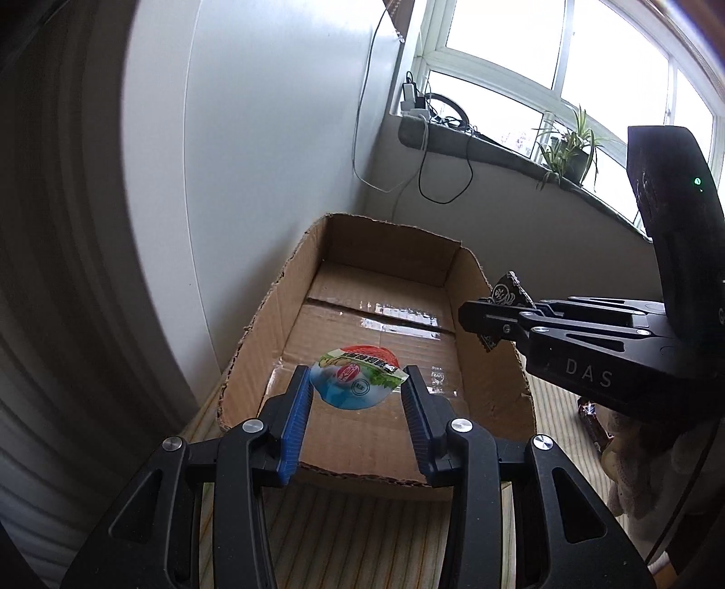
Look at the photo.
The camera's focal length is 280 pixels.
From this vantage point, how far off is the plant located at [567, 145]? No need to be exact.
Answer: 19 inches
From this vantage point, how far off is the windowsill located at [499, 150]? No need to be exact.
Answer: 21 inches
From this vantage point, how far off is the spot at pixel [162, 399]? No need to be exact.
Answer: 6 inches
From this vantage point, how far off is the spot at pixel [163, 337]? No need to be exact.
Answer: 5 inches
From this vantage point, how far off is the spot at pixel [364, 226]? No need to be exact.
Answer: 12 inches
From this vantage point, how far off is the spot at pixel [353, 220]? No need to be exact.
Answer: 12 inches
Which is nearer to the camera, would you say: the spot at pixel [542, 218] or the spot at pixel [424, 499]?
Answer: the spot at pixel [424, 499]
